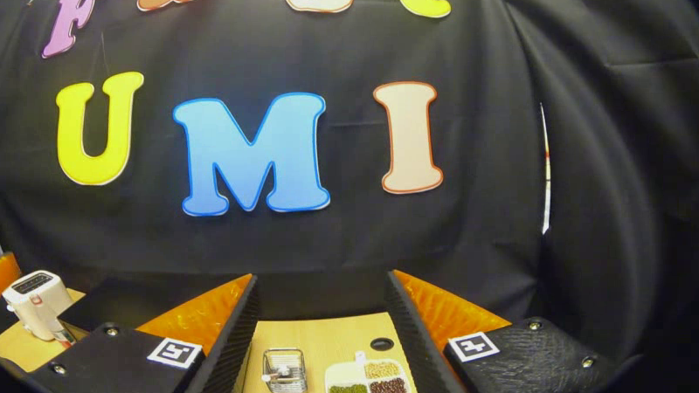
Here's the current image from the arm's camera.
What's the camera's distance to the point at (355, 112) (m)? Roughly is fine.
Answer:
0.63
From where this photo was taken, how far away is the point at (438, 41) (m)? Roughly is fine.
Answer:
0.63
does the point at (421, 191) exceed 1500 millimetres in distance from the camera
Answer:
no
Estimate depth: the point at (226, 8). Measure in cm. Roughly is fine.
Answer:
50
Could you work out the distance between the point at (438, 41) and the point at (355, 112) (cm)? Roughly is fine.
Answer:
35
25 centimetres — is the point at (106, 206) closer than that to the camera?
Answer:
no
